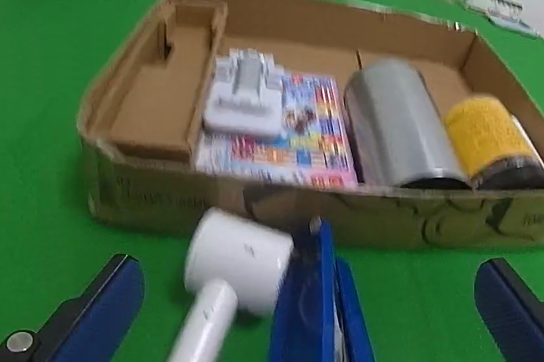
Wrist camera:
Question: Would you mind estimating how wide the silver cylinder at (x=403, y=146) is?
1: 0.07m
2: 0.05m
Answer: 1: 0.07m

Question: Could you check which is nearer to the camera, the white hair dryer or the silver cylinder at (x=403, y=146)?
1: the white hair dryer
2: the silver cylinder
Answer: 1: the white hair dryer

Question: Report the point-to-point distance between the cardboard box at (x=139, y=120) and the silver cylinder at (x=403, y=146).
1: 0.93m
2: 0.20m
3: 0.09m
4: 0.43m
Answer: 2: 0.20m

